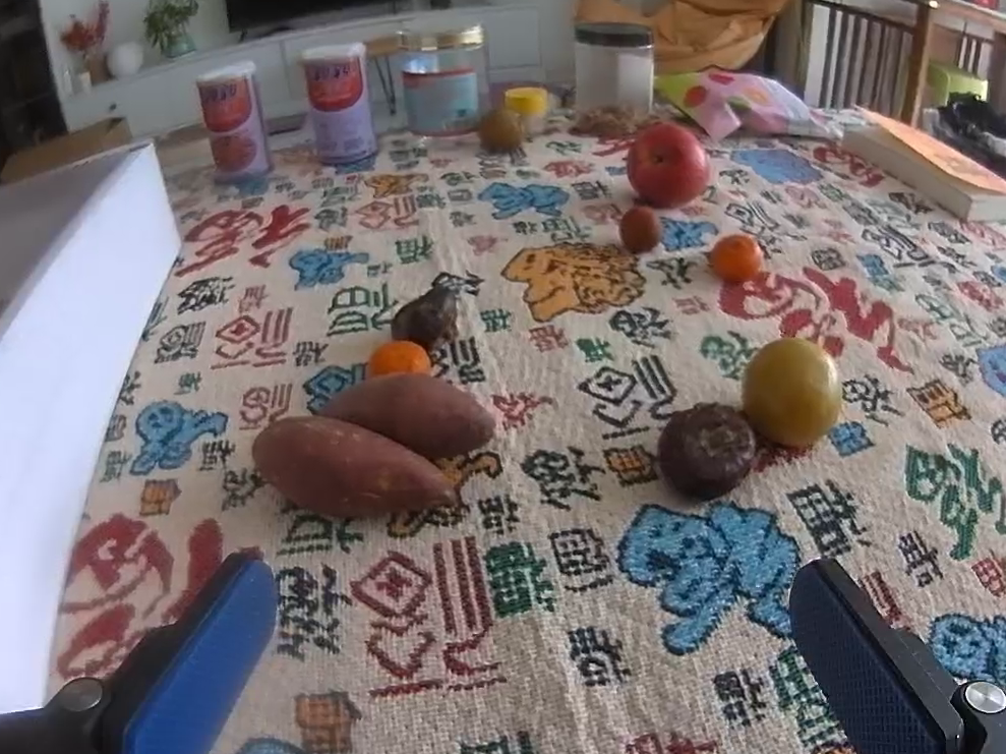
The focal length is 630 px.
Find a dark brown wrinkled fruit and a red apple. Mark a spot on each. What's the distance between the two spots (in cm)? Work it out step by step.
Dark brown wrinkled fruit: at (708, 446), depth ≈ 26.0 cm
Red apple: at (668, 170), depth ≈ 45.8 cm
Difference across the image ≈ 19.4 cm
Depth difference = 45.8 − 26.0 = 19.8 cm
Straight-line distance = √(difference across the image² + depth difference²) = √(19.4² + 19.8²) = 27.7 cm
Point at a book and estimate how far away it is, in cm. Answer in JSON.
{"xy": [951, 179], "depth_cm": 49.7}
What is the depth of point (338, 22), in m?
2.455
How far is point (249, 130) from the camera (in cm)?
55.9
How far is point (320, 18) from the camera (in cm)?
252.0
